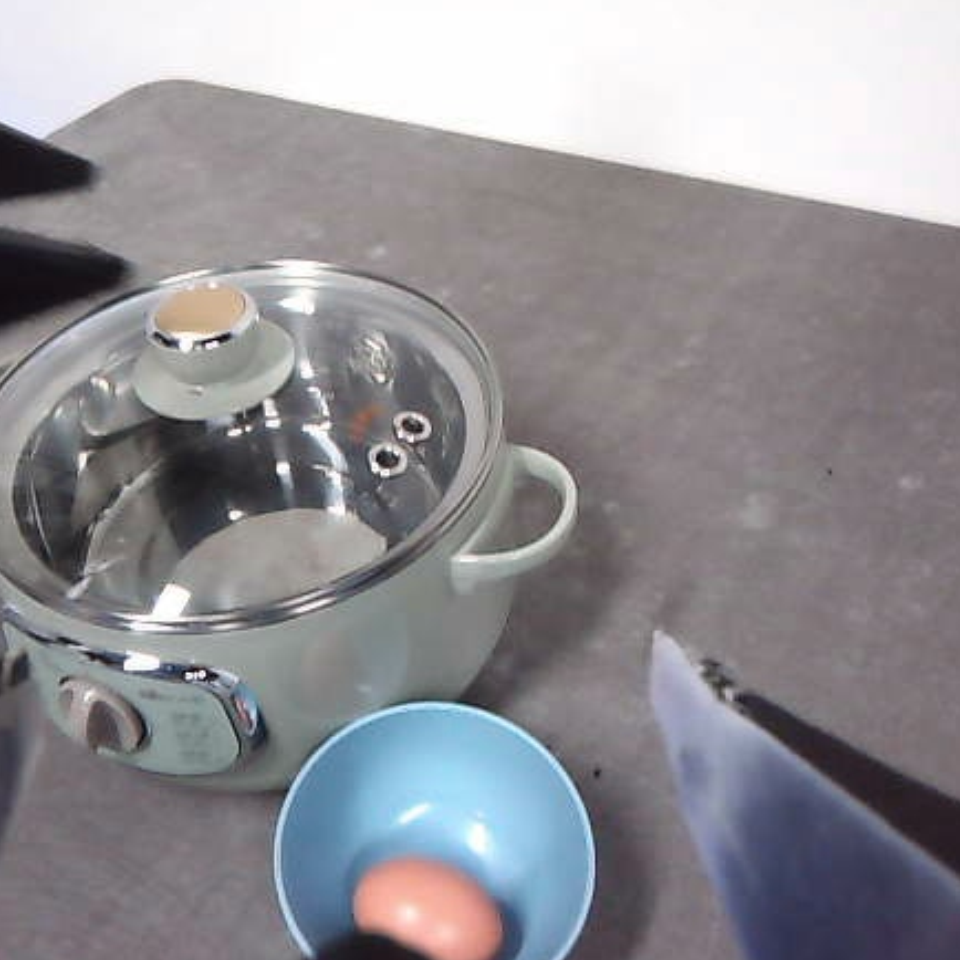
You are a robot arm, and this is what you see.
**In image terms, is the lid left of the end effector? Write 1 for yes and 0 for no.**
1

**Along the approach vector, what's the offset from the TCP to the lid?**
~39.6 cm

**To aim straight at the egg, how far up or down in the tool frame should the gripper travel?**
down by 21.4 cm

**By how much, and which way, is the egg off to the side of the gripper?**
right by 2.6 cm

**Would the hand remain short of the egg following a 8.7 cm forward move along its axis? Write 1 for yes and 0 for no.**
1

